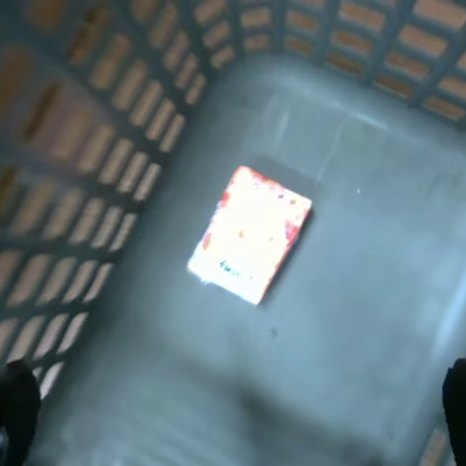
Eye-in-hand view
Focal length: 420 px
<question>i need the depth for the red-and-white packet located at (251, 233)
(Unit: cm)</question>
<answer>The camera is 24.4cm from the red-and-white packet located at (251, 233).</answer>
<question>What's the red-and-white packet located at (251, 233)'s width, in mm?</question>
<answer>Maybe 50mm.</answer>
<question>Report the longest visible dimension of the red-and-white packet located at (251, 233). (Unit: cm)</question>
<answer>It comes to about 7.0cm.</answer>
